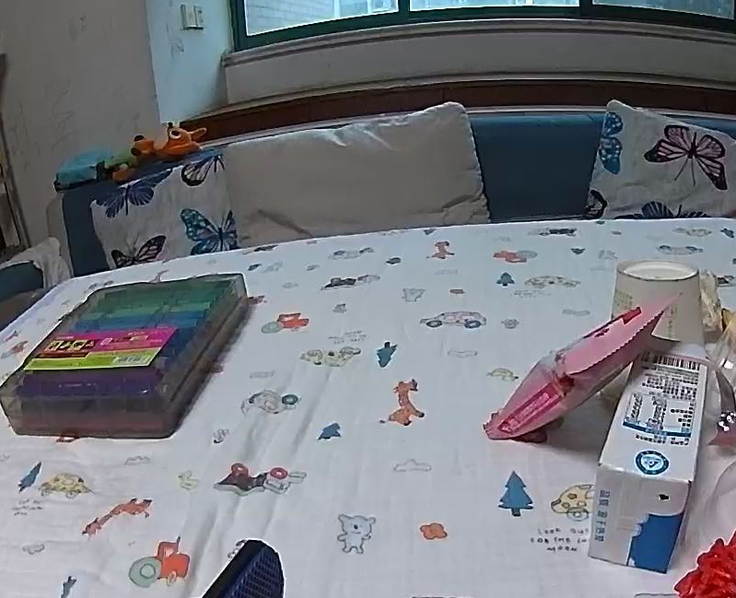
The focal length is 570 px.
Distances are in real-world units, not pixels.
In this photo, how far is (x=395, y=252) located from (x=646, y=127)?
88.9 centimetres

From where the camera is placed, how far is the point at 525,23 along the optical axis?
5.969ft

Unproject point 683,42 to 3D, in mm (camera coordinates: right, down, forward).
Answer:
(1086, -1011, 1728)

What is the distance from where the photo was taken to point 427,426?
0.351 m

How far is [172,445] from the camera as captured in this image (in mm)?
384

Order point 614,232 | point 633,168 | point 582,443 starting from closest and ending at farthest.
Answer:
point 582,443 → point 614,232 → point 633,168

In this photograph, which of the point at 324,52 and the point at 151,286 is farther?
the point at 324,52

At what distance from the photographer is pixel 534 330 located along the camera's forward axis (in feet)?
1.441

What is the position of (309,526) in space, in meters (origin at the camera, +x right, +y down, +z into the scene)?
(-0.035, 0.120, 0.289)

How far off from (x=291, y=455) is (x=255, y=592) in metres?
0.256

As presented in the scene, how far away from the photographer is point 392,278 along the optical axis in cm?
57.2

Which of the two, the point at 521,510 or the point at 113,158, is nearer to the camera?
the point at 521,510

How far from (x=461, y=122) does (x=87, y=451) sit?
111.5 cm

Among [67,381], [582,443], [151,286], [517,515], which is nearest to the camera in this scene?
[517,515]

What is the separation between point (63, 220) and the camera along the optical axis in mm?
1588

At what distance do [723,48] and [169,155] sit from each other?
193.5cm

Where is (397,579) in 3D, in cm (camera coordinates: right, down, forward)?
(1.0, 13.2, 24.7)

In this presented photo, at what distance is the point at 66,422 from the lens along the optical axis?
1.344 feet

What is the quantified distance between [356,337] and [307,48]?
1.787 m

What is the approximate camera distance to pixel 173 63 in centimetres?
164.6

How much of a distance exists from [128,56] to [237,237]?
75.4 cm

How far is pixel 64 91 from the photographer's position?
1.560 m

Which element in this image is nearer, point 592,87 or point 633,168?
point 633,168
